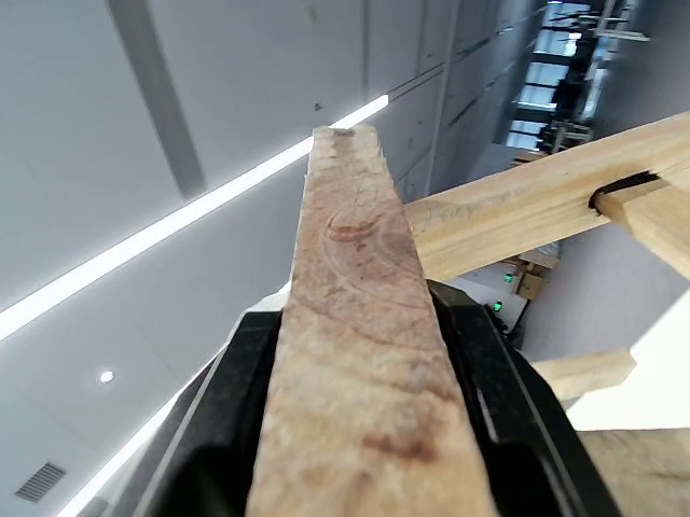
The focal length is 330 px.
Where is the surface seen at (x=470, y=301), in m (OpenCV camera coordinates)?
(0.026, 0.006, 0.073)

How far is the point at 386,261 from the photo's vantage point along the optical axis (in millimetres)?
78

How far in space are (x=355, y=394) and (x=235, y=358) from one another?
0.082ft

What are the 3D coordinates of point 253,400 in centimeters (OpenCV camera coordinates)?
(-1.9, 2.4, 6.1)

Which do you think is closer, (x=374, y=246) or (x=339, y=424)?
(x=339, y=424)

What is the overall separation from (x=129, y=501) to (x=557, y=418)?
71mm

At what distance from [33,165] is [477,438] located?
1.654 m

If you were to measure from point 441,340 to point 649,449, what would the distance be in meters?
0.103

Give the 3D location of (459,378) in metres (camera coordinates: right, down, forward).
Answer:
(0.021, 0.020, 0.063)

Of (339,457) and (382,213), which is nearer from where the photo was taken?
(339,457)

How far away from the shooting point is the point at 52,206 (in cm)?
124.2

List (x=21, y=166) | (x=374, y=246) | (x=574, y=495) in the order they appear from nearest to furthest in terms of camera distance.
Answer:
1. (x=574, y=495)
2. (x=374, y=246)
3. (x=21, y=166)

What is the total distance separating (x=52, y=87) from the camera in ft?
3.688

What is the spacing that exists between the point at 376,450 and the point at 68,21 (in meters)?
1.689

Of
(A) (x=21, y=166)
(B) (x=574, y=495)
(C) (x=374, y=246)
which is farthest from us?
(A) (x=21, y=166)

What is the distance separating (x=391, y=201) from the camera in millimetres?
97

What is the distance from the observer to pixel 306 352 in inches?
2.54

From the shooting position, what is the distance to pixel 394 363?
6.3 cm

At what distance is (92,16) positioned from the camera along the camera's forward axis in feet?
3.737

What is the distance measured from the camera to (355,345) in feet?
0.213

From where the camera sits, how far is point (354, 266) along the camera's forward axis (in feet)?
0.253

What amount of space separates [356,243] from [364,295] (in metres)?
0.017
